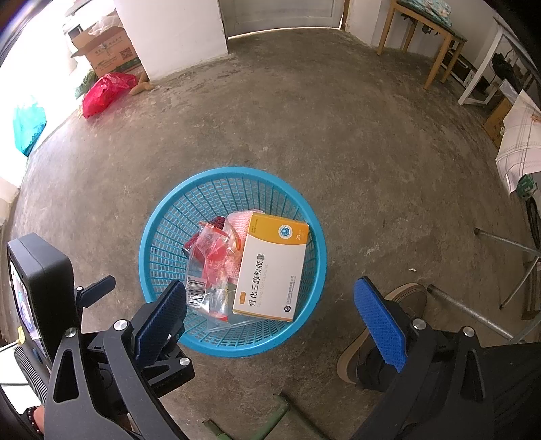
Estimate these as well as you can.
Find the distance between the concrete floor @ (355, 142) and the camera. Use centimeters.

around 56.7 cm

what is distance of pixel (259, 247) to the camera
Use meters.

around 0.241 m

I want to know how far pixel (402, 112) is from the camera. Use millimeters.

around 617 mm

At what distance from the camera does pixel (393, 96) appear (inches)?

around 25.5 in

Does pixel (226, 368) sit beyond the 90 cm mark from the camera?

no

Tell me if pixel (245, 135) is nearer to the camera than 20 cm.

no

